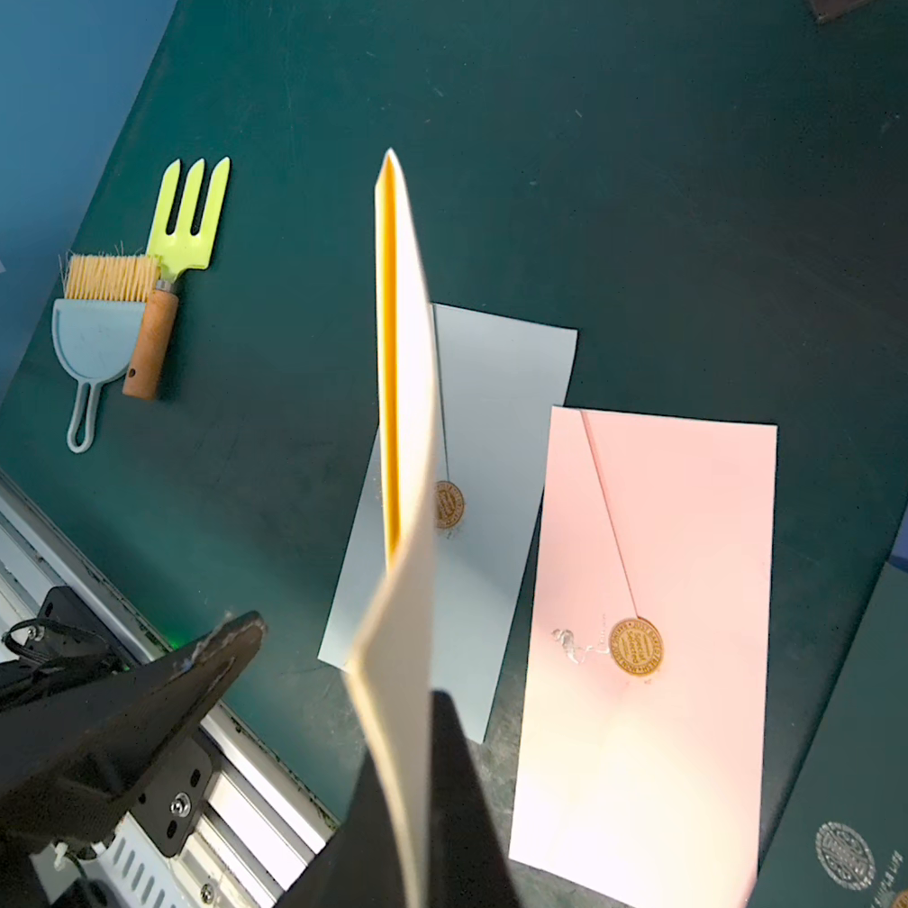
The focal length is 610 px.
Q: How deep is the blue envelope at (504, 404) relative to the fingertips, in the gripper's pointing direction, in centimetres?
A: Something like 25.6 centimetres.
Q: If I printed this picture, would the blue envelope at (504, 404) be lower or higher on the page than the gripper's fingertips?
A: The blue envelope at (504, 404) is higher in the picture.
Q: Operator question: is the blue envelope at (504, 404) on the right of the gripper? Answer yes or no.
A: yes
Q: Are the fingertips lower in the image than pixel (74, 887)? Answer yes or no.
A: No.
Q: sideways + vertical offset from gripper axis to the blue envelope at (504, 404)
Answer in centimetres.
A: The gripper should go 6.2 centimetres right and 8.1 centimetres down.
